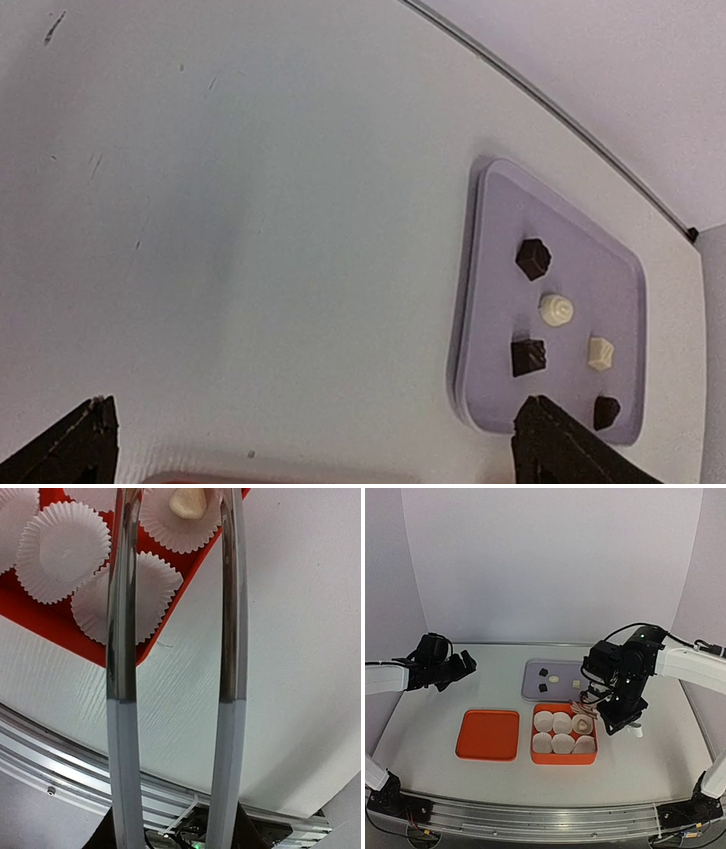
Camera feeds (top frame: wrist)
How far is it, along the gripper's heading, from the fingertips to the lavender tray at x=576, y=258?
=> The gripper's remaining advance to be level with the lavender tray at x=576, y=258 is 27.6 centimetres.
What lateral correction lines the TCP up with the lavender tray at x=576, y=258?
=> The lateral move that lines the hand up with the lavender tray at x=576, y=258 is 25.3 centimetres to the right.
